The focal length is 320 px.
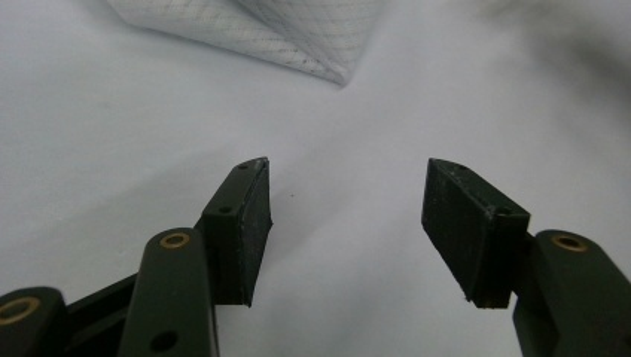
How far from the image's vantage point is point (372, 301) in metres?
0.13

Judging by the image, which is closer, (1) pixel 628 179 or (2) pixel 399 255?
(2) pixel 399 255

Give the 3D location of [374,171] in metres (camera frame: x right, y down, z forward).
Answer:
(0.028, -0.003, 0.152)

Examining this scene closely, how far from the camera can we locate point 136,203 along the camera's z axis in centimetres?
11.3

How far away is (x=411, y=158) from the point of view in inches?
6.39

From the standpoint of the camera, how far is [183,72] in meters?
0.14

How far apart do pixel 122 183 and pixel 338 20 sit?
0.372 feet

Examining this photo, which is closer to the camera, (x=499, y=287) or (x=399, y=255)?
(x=499, y=287)

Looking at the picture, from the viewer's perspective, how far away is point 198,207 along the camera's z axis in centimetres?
12.0

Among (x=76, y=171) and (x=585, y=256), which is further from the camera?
(x=76, y=171)

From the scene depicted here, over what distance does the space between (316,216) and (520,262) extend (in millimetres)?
77

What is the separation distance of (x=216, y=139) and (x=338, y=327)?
8.8 centimetres

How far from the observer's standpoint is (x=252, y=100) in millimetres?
145

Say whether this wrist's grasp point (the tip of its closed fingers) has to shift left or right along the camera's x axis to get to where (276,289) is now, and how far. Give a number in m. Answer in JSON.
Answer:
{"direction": "left", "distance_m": 0.025}

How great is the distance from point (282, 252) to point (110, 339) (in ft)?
0.23

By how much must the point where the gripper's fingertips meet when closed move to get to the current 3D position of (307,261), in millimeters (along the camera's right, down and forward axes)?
(-13, 26, 13)

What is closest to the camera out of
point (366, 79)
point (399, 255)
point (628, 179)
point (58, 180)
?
point (58, 180)

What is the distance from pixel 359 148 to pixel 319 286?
6.7cm

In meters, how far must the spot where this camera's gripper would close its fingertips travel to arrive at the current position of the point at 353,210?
0.03

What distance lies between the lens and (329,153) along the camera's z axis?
0.483 ft

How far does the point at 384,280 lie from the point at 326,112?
81 millimetres

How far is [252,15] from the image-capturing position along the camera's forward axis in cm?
14.8

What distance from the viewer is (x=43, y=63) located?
0.399 ft

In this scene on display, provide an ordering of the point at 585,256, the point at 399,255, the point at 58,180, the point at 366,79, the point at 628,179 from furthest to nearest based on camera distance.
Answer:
the point at 628,179, the point at 366,79, the point at 399,255, the point at 58,180, the point at 585,256

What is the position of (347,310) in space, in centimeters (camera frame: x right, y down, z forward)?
(1.3, 5.1, 12.3)

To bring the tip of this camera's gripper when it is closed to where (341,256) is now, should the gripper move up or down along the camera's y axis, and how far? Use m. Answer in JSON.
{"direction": "down", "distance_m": 0.025}

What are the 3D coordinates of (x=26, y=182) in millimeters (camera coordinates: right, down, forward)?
(-95, 1, 105)
